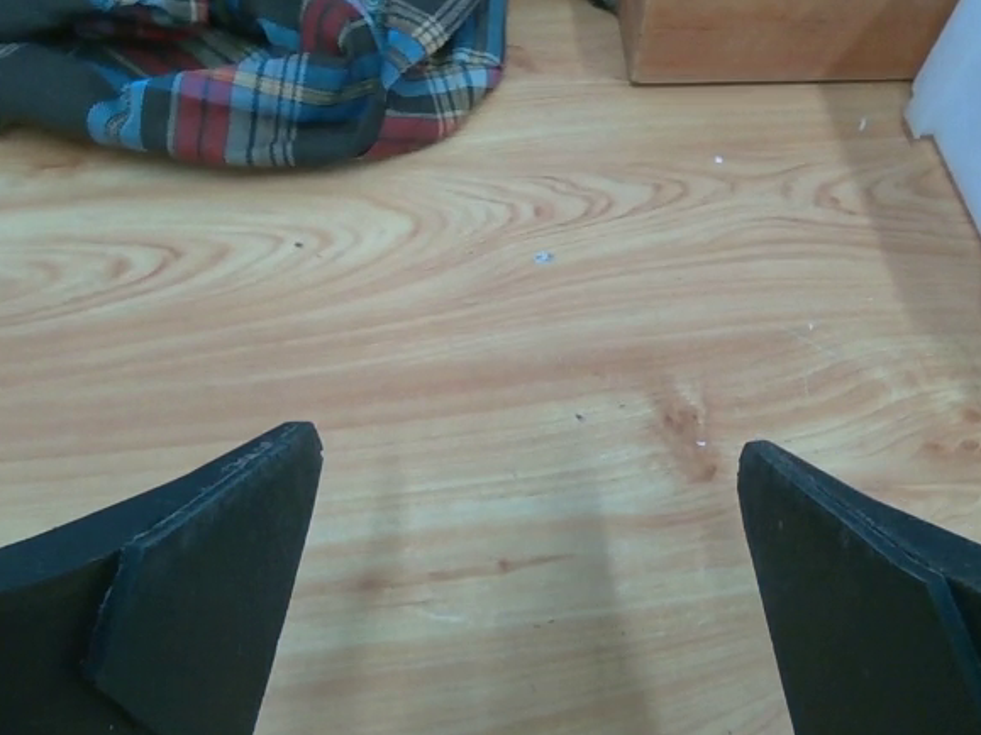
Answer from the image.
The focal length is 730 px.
State the lateral offset of the plaid cloth seen at [4, 34] with respect to the gripper tips.
A. right by 19.6 centimetres
B. left by 19.6 centimetres
B
Please report the distance between the lens and the plaid cloth seen at [4, 34].
A. 13.0 centimetres
B. 6.4 centimetres
C. 26.4 centimetres
D. 53.7 centimetres
C
